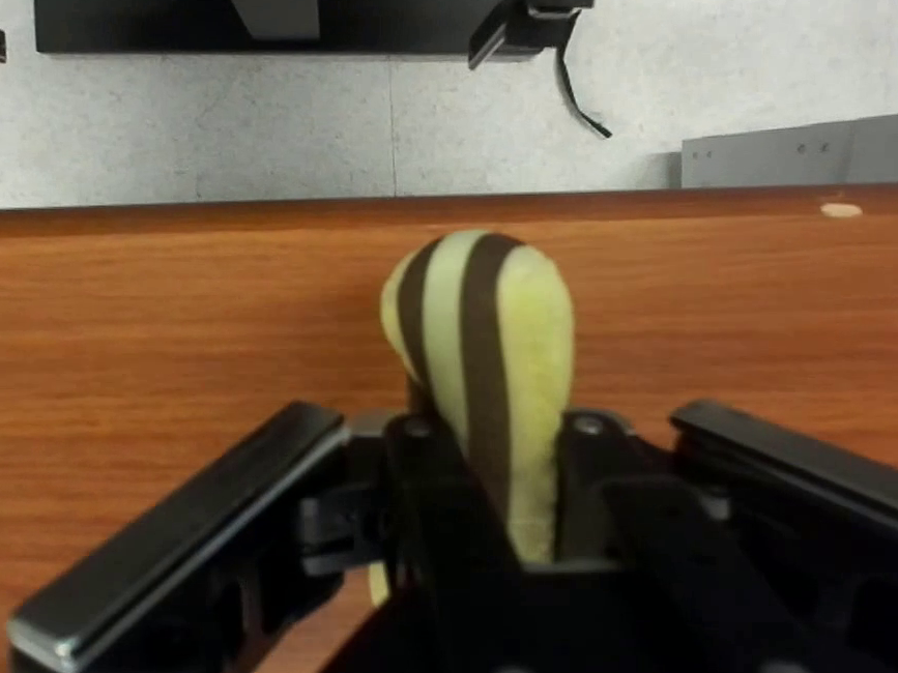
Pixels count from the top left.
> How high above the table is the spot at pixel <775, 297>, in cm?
0.0
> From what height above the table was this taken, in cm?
22.2
